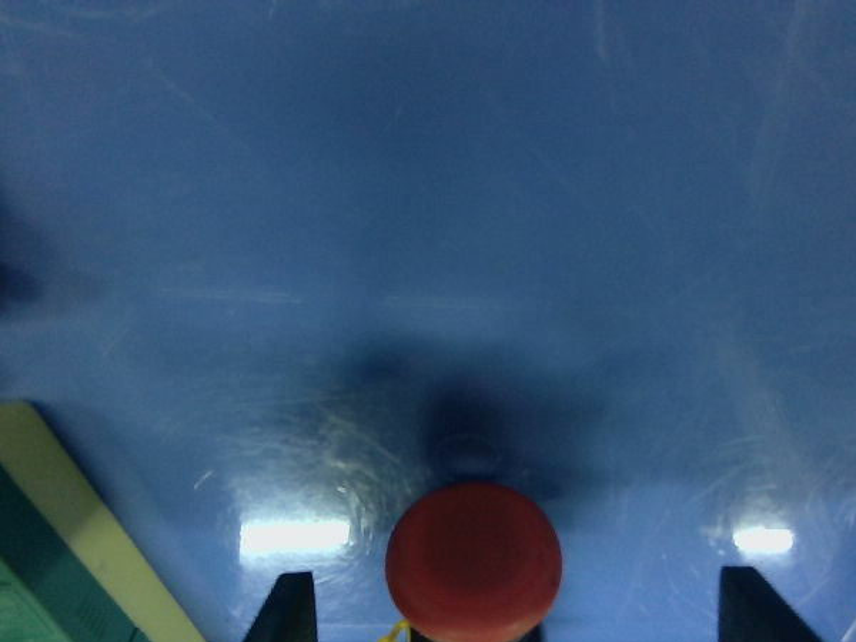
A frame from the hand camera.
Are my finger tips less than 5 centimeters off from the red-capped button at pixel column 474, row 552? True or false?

True

